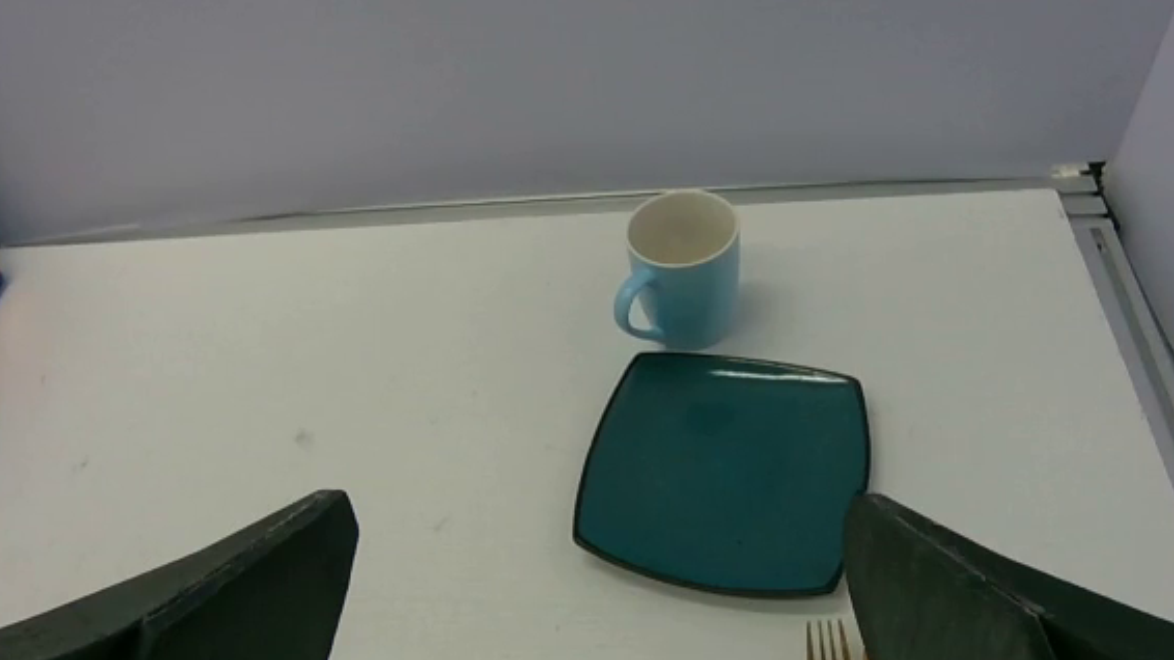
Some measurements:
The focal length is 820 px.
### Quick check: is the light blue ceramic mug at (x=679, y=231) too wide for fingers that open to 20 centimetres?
No.

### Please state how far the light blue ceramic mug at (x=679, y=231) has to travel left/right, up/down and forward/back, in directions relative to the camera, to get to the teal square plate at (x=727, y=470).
2.6 centimetres right, 17.3 centimetres down, 5.9 centimetres back.

